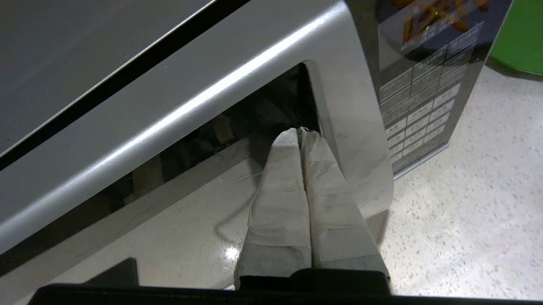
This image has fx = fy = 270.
Q1. The surface at 482,97 from the surface at 514,176, distance? [centimeters]
A1. Straight-line distance, the surface at 482,97 to the surface at 514,176: 9.7 cm.

Q2. What distance separates the surface at 338,131 from the camera? [centimeters]
A2. From the lens, the surface at 338,131 is about 12.6 cm away.

Q3. How far is the surface at 525,137 from me, looking through this camera? [centimeters]
A3. The camera sees the surface at 525,137 at a depth of 28.0 cm.

